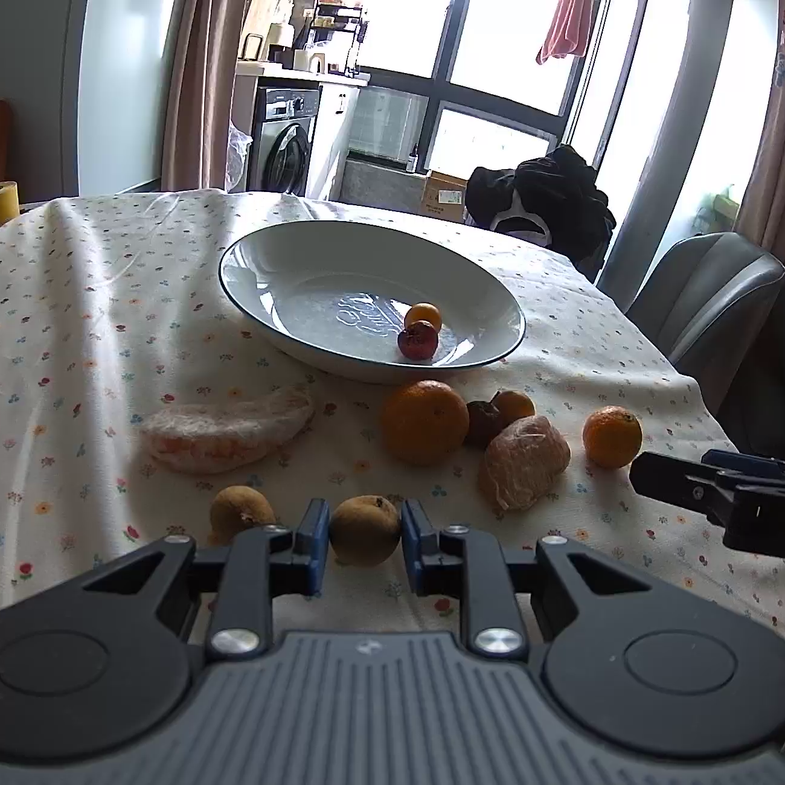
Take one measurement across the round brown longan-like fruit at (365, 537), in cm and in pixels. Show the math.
Actual size ≈ 2.1 cm
Endpoints: (365, 495), (365, 566)
Size in the image = 566 - 495 = 71 px
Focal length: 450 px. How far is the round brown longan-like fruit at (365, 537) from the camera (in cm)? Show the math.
Depth = focal length · actual size / size in the image = 450 · 2.1 / 71 = 13.3 cm
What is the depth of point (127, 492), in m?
0.17
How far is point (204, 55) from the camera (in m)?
0.86
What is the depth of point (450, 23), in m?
1.90
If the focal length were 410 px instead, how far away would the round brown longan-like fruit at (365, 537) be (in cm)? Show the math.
Depth = focal length · actual size / size in the image = 410 · 2.1 / 71 = 12.1 cm
